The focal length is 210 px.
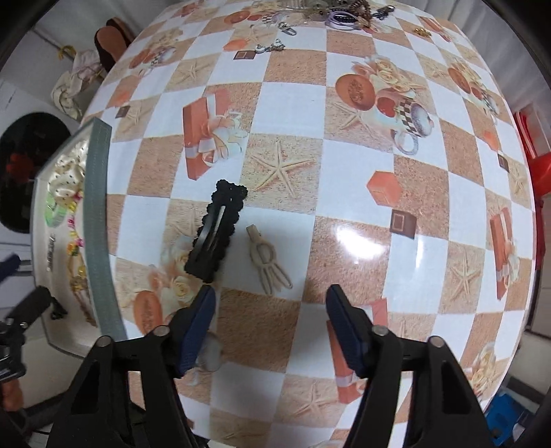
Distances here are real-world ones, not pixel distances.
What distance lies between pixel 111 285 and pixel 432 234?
0.313 m

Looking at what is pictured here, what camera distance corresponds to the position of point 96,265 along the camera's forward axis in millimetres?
158

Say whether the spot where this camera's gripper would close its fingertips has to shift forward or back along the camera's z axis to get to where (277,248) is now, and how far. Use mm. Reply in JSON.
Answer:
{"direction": "forward", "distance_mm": 31}

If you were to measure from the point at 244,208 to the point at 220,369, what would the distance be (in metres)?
0.143

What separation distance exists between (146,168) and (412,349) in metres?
0.249

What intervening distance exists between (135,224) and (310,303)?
0.178 meters

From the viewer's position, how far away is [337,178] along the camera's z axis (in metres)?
0.158

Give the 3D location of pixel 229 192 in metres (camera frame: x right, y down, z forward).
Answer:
(-0.032, -0.034, 0.163)

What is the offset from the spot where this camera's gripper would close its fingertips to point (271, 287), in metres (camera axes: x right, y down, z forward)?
(0.000, 0.003, 0.029)

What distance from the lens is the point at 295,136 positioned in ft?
0.542

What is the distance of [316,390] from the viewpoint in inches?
5.72

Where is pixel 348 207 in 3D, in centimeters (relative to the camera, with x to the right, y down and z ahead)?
(6.0, -2.1, 15.5)

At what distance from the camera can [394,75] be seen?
0.514 feet

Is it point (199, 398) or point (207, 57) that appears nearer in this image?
point (199, 398)

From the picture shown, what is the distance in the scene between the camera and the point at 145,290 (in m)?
0.174

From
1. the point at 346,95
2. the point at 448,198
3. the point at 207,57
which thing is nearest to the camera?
the point at 448,198

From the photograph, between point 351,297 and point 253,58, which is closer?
point 351,297

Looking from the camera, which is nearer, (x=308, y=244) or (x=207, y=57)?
(x=308, y=244)

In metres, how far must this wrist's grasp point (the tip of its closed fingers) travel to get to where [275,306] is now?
0.033

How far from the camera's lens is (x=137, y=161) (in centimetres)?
18.7

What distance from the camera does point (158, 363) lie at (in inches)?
2.17

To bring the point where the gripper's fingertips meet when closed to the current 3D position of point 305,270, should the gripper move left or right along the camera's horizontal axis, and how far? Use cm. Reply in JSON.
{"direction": "right", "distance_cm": 2.5}

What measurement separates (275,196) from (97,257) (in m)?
0.187

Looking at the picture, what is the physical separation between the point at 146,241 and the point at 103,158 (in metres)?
0.130

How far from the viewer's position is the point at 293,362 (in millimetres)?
151

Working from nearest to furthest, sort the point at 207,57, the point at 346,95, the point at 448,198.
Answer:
the point at 448,198 → the point at 346,95 → the point at 207,57

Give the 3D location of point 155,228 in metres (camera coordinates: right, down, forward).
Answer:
(-0.106, -0.006, 0.176)
